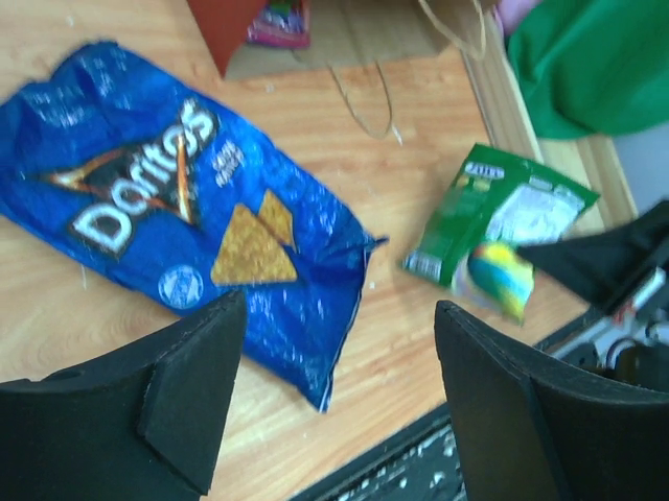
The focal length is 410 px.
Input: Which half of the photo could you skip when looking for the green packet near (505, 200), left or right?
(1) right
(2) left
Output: 2
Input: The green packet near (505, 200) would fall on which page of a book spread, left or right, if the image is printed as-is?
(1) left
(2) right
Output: 2
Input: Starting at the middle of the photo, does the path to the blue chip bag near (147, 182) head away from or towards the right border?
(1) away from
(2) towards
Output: 1
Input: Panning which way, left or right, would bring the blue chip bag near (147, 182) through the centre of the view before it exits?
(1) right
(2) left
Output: 2
